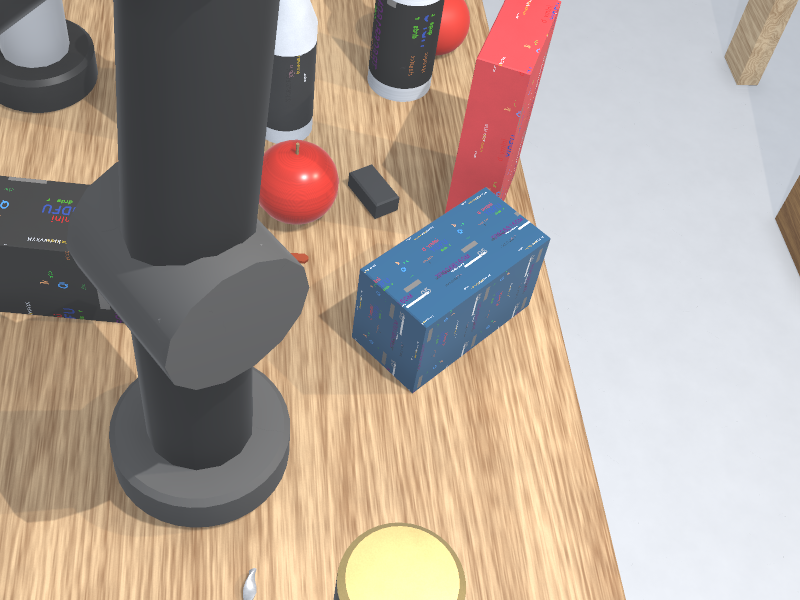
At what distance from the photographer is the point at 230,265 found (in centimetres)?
49.8

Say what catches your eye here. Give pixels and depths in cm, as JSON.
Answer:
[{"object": "box", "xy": [447, 287], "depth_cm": 70.5}]

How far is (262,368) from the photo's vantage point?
29.30 inches

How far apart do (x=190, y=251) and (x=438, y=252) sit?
262 millimetres

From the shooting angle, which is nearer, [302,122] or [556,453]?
[556,453]

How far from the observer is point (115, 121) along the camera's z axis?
2.894 feet

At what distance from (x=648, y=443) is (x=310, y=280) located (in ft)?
3.876

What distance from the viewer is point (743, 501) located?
1.782 meters

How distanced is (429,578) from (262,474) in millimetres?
163

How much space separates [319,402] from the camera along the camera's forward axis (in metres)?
0.732

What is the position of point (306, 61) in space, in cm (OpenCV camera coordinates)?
(-7.4, -18.8, 82.6)

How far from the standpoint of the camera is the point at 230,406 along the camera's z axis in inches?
24.05

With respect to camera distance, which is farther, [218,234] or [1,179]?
[1,179]

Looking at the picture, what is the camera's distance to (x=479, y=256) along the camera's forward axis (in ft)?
2.380

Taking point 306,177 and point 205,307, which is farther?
point 306,177

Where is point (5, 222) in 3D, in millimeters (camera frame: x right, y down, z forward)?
(-265, -52, 704)

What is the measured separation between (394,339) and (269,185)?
0.163 metres

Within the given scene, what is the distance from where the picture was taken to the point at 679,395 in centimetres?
190.5
